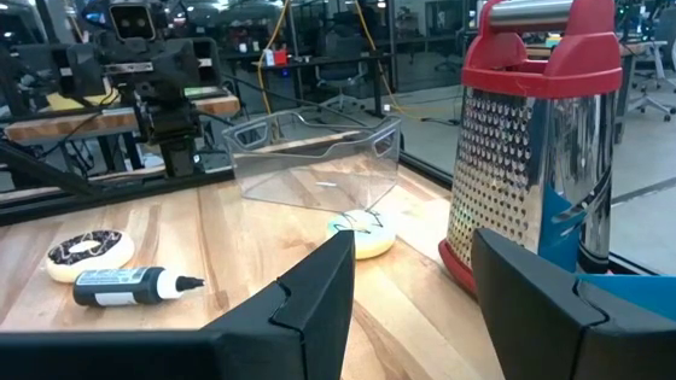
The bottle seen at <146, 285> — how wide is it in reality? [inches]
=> roughly 1.3 in
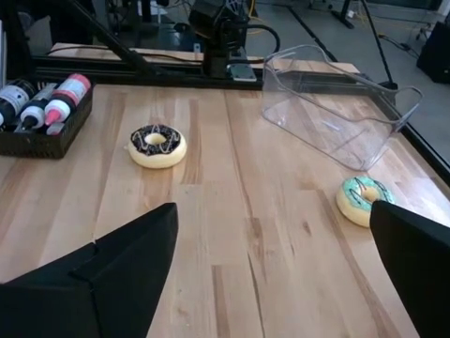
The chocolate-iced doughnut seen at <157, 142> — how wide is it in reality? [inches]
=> roughly 3.1 in
